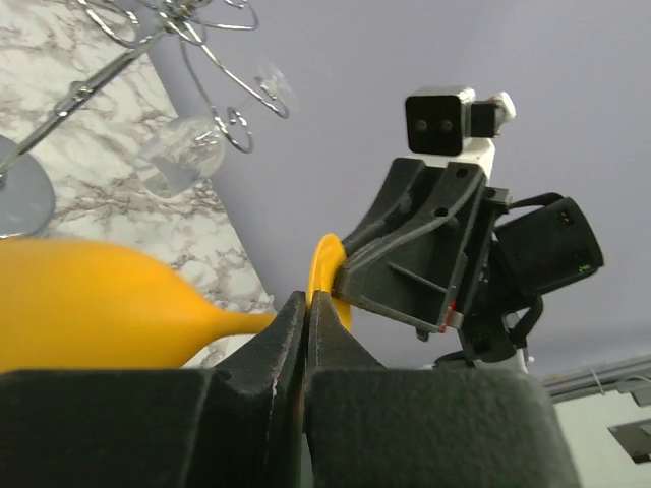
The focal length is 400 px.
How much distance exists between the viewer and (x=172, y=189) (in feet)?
1.424

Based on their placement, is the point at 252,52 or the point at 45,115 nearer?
the point at 45,115

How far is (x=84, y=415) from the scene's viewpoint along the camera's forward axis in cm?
3.1

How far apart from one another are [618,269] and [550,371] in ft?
0.732

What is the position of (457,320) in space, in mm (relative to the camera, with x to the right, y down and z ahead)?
(72, 40, 224)

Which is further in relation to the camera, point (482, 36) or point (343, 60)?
point (343, 60)

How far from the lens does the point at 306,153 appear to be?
0.792m

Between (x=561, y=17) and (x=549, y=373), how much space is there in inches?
23.96

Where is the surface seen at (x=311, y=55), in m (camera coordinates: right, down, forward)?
(-0.032, -0.362, 0.742)

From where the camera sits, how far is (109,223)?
569 millimetres

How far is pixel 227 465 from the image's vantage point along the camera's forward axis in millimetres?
44

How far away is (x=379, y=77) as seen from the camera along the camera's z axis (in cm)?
71.1

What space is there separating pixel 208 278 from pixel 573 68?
0.688 metres

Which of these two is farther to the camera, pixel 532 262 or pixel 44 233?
pixel 44 233

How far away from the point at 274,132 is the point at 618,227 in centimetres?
63.8

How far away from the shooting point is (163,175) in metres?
0.418

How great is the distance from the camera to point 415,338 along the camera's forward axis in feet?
2.712

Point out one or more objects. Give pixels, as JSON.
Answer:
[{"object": "clear glass", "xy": [188, 158]}]
